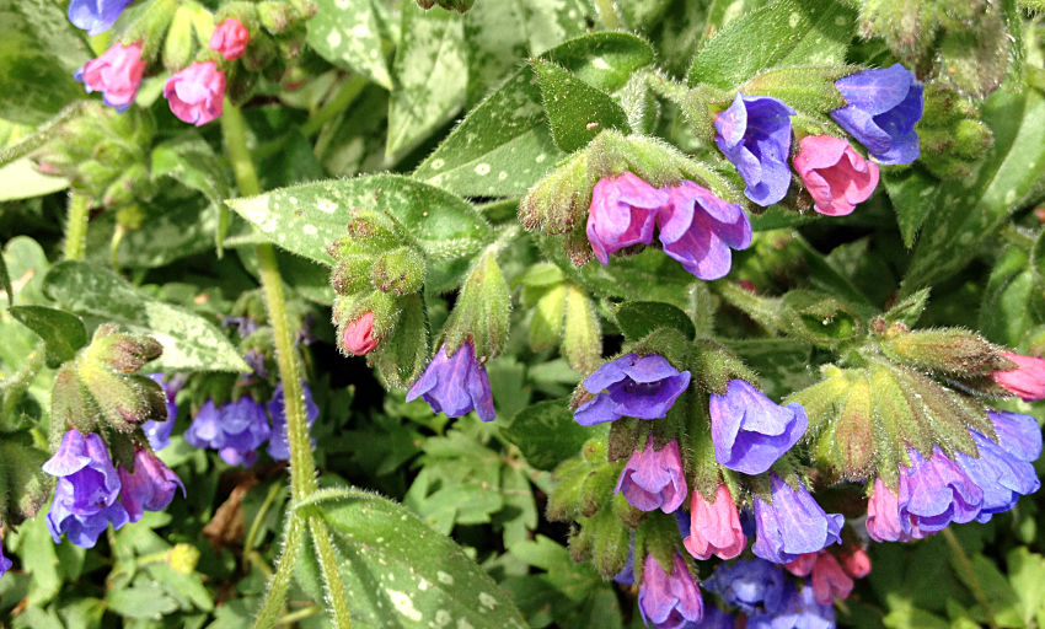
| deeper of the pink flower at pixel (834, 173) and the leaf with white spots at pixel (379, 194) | leaf with white spots |
